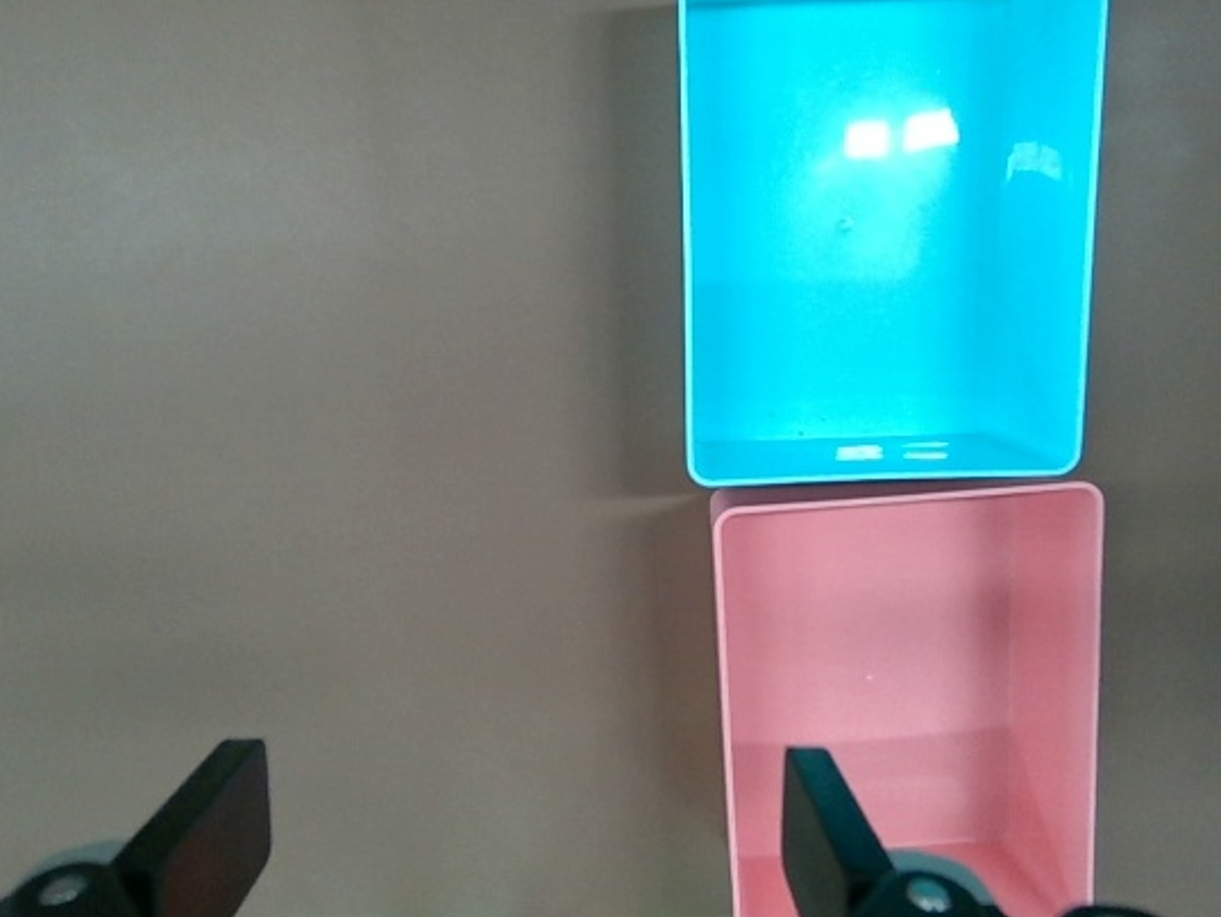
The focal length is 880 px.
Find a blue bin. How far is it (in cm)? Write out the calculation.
Position in the image: (890, 73)
Edge pixels: (687, 201), (1095, 194)
Size in the image = sqrt((1095 - 687)^2 + (201 - 194)^2) = 408 px
Real size: about 24.8 cm
Depth = focal length * real size / size in the image = 880 * 24.8 / 408 = 53.5 cm
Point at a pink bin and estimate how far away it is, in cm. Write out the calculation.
Position in the image: (911, 634)
Edge pixels: (724, 728), (1094, 715)
Size in the image = sqrt((1094 - 724)^2 + (728 - 715)^2) = 370 px
Real size: about 24.8 cm
Depth = focal length * real size / size in the image = 880 * 24.8 / 370 = 59.0 cm
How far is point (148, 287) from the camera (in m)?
0.617
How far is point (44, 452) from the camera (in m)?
0.636
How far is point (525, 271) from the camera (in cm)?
61.2
